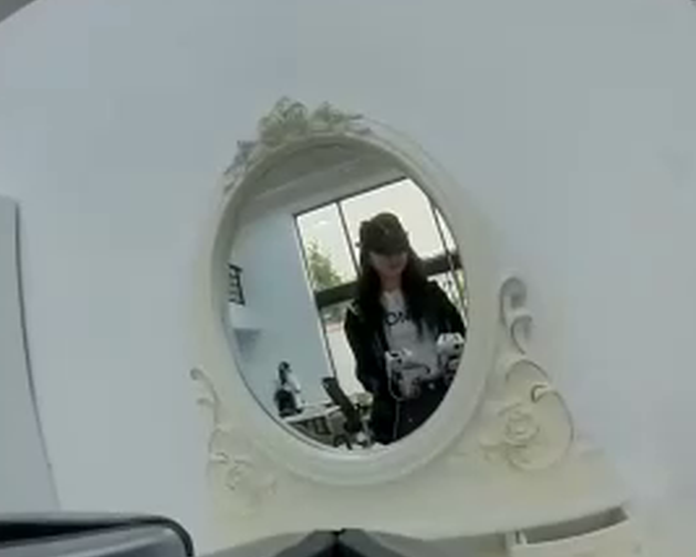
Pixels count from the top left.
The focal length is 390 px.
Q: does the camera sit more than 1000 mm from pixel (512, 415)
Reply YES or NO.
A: NO
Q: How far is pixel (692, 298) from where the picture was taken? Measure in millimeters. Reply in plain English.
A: Roughly 520 mm from the viewpoint.
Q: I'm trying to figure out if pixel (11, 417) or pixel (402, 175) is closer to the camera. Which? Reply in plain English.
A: That would be pixel (402, 175).
